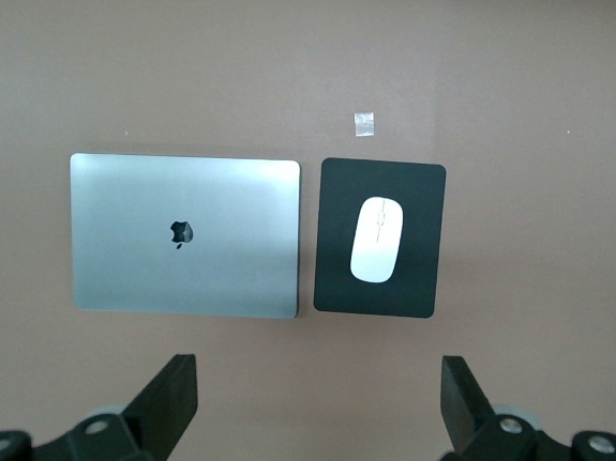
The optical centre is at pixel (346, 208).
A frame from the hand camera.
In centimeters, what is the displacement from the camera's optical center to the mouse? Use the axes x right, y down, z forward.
4.4, 1.6, 54.7

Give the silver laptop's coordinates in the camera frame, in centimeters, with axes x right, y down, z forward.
-22.4, 3.6, 55.0

